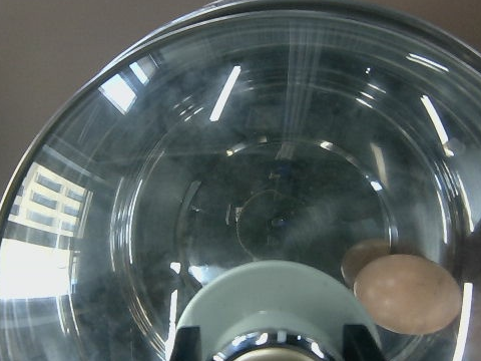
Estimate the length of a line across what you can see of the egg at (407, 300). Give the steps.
Real size ≈ 4.2 cm
Opposite edges: (407, 255), (407, 334)
Apparent size = 334 − 255 = 79 px
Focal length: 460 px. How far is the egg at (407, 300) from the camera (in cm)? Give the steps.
Distance from the camera = focal length × real size ÷ apparent size = 460 × 4.2 ÷ 79 = 24.5 cm
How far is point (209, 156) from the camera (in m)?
0.258
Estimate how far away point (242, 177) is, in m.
0.268
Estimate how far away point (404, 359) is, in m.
0.261
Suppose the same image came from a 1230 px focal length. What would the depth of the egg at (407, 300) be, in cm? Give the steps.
Distance from the camera = focal length × real size ÷ apparent size = 1230 × 4.2 ÷ 79 = 65.4 cm
